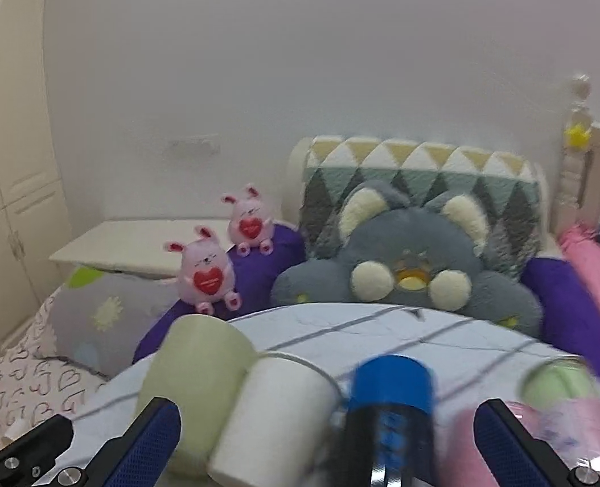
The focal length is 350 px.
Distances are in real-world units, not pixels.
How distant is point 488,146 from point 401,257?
502 millimetres

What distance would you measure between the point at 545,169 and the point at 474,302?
1.854 feet

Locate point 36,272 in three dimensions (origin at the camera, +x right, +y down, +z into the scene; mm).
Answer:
(-1393, 83, 1468)

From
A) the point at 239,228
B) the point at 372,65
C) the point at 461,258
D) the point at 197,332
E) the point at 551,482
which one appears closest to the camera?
the point at 551,482

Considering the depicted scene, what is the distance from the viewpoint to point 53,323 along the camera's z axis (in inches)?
37.41

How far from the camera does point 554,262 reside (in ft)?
2.348

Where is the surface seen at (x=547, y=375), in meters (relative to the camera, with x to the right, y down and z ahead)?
(0.176, 0.087, 0.192)

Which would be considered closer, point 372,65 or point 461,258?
point 461,258

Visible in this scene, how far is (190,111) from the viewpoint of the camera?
1200 millimetres

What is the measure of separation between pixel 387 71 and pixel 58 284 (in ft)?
5.295

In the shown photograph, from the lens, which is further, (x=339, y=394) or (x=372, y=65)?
(x=372, y=65)

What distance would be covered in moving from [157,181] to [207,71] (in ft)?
1.684

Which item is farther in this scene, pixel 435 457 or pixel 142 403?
pixel 142 403

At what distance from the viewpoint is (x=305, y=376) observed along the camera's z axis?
0.207 metres

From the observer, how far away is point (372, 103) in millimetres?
1002

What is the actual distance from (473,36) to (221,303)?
0.972 meters

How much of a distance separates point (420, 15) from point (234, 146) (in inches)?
29.88

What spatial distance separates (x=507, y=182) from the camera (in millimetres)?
812

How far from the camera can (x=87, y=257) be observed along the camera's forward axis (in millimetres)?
1215

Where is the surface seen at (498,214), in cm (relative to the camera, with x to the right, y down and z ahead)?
(50.7, -9.3, 80.6)

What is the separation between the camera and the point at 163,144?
130.3 cm

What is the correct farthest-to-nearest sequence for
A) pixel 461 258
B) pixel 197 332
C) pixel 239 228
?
pixel 239 228 > pixel 461 258 > pixel 197 332

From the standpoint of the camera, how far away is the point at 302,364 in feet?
0.697
